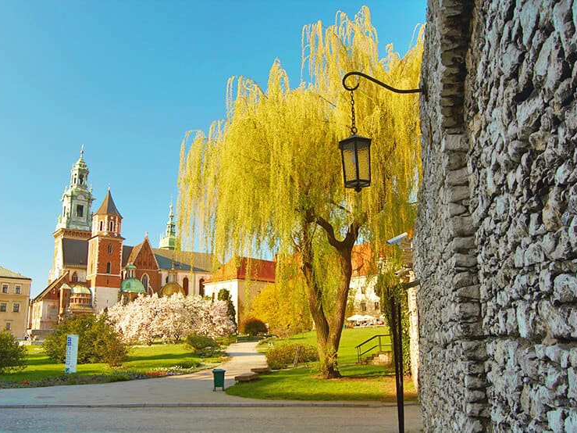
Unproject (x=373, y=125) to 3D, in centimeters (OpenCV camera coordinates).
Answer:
(190, -204, 1156)

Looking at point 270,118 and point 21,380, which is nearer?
point 270,118

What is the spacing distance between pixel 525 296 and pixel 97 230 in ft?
236

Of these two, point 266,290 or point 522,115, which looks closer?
point 522,115

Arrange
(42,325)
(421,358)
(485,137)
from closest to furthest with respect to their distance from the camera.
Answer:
(485,137) < (421,358) < (42,325)

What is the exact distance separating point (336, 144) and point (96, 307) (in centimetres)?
6259

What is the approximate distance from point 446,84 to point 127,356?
25964 mm

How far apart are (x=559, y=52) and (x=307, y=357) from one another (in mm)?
21219

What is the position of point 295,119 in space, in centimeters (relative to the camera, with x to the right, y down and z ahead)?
(16, -229, 1215)

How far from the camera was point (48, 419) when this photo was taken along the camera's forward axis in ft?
34.4

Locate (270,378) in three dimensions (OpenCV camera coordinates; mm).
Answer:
(-582, 5234, 16633)

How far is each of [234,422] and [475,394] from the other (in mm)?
7040

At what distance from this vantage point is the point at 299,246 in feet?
44.3

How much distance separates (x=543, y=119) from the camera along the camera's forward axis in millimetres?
2104

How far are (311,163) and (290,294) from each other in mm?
3696

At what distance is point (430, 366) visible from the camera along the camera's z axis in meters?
6.22

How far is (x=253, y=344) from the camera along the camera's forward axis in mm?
41582

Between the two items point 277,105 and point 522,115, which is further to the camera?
point 277,105

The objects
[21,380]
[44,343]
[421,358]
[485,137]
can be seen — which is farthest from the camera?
[44,343]

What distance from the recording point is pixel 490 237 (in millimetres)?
3121

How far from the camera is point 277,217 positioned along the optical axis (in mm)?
11560

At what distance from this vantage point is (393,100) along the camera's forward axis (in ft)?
37.5

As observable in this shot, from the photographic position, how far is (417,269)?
7.44 meters
